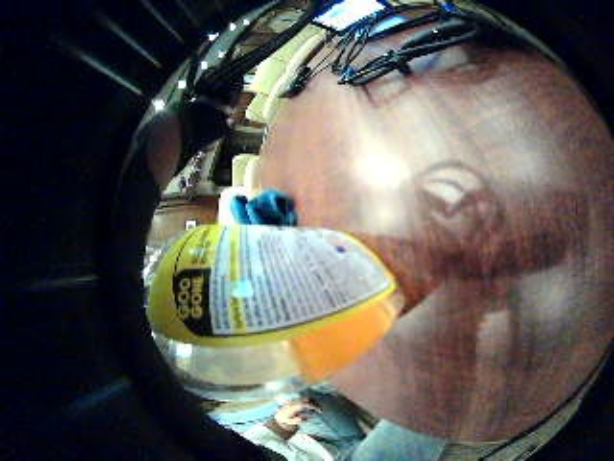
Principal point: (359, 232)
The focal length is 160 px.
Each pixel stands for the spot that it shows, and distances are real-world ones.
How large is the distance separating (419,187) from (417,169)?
0.011 meters

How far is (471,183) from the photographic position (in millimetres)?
64

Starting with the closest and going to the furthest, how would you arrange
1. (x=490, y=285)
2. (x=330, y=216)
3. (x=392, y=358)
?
(x=490, y=285) < (x=392, y=358) < (x=330, y=216)

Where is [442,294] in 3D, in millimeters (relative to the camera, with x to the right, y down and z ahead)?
(47, 35, 77)

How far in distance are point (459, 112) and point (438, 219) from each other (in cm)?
6.8

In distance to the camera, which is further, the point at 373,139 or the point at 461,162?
the point at 373,139

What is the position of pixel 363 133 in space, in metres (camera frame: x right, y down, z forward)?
(0.003, -0.080, 0.111)

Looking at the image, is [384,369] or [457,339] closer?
[457,339]

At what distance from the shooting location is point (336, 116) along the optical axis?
13.7 centimetres

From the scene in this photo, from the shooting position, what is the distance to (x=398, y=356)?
0.089m

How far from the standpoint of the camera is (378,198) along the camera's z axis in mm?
104

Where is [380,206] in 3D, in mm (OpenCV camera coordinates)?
(14, -17, 103)

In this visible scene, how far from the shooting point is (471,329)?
0.061 m

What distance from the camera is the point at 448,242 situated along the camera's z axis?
3.00 inches

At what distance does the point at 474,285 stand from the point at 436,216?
44mm

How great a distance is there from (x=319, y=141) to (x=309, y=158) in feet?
0.083

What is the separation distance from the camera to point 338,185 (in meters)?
0.133

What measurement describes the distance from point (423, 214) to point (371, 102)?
0.341ft

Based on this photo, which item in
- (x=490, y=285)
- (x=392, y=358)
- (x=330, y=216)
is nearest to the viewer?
(x=490, y=285)

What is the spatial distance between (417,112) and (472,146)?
0.044m

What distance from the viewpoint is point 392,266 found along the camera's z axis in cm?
10.1

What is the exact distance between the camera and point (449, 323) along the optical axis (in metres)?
0.070

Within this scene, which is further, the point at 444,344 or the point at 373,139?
the point at 373,139
